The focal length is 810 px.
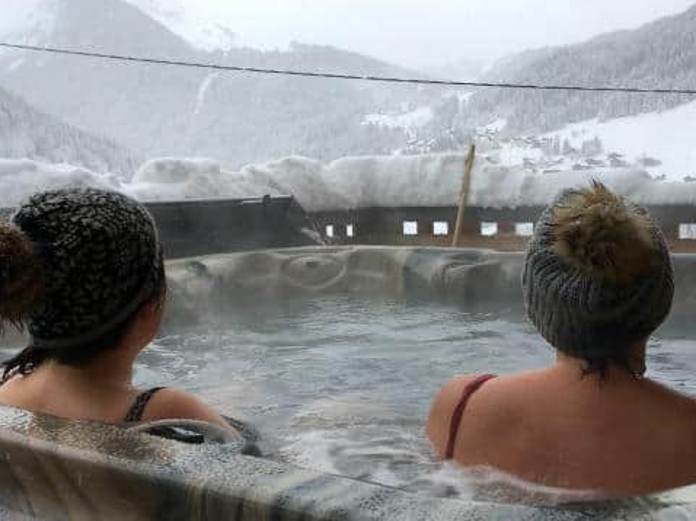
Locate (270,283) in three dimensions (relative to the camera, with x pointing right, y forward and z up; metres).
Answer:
(-0.35, 3.62, -0.10)

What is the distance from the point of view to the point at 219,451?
2.25 ft

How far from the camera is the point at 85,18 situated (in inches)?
731

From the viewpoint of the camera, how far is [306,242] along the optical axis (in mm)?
4806

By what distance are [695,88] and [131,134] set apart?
11.6m

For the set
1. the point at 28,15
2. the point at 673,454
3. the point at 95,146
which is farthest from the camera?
the point at 28,15

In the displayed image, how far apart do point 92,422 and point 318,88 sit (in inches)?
573

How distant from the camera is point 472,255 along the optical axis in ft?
11.1

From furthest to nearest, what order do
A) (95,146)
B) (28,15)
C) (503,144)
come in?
(28,15), (95,146), (503,144)

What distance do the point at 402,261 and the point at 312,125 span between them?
401 inches

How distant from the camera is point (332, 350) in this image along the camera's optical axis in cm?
277

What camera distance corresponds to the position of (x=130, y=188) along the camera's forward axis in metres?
4.60

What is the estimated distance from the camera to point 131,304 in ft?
3.53

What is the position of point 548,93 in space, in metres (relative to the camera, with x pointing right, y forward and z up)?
(2.35, 9.52, 1.96)

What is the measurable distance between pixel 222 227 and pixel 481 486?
347cm

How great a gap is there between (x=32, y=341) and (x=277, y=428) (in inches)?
32.8

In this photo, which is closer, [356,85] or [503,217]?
[503,217]

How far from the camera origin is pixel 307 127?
13655mm

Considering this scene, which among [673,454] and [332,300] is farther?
[332,300]

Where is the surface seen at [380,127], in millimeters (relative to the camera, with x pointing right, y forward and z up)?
(457, 11332, 1863)

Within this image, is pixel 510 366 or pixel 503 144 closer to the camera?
pixel 510 366

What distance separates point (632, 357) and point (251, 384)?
154 cm

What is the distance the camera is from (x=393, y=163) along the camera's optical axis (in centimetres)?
580
